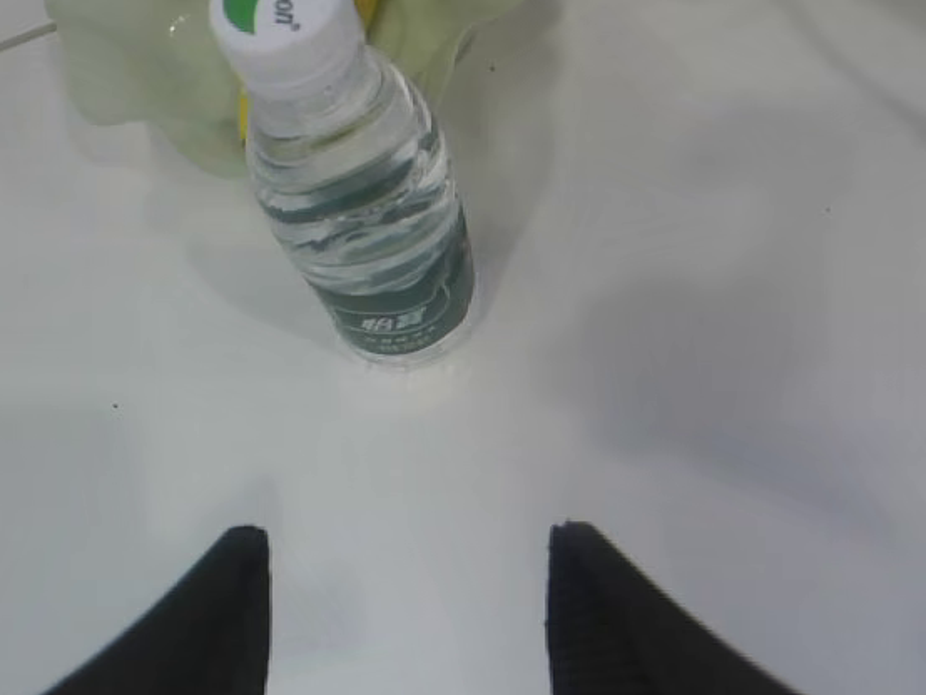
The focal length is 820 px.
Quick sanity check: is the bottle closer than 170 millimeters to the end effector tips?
yes
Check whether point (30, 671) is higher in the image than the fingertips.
no
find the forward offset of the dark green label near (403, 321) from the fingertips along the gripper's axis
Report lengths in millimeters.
170
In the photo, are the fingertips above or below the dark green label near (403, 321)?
below
